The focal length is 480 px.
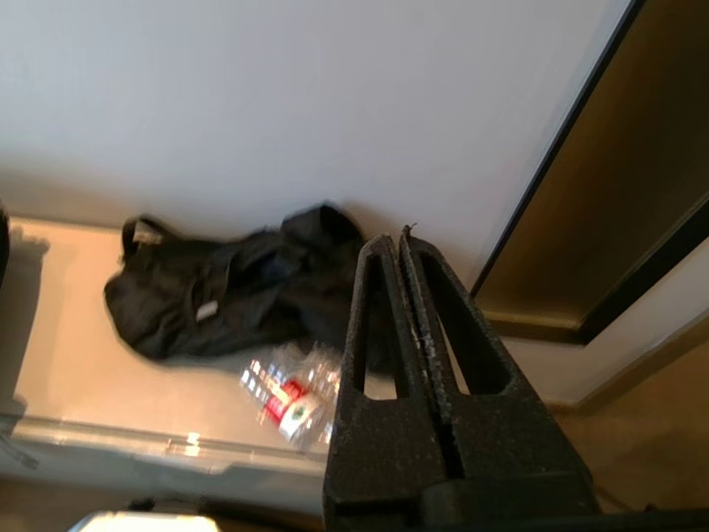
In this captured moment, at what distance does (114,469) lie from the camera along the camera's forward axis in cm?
71.3

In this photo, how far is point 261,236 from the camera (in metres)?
0.76

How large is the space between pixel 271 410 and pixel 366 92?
1.403 feet

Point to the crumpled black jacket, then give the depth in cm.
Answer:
[227,295], 68.3 cm

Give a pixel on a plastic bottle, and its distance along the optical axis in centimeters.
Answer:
[289,406], 62.8 centimeters

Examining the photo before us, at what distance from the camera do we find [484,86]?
554mm

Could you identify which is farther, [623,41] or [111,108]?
[111,108]

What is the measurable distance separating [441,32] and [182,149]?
0.39 meters

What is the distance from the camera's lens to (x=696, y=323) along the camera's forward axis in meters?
0.96

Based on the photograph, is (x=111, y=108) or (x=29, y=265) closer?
(x=111, y=108)

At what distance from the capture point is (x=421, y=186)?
0.70 meters

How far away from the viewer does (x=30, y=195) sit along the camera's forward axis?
2.590ft

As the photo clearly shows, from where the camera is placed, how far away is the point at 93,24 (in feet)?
1.73

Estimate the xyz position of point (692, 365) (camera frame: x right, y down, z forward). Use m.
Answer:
(1.208, 0.356, 1.744)

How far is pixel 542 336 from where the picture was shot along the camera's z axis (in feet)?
3.45

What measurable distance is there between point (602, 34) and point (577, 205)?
0.28 metres

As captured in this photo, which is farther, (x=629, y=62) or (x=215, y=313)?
(x=215, y=313)

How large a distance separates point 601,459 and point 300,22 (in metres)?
1.60

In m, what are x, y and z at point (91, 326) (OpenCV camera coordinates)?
(-0.414, 0.095, 0.728)
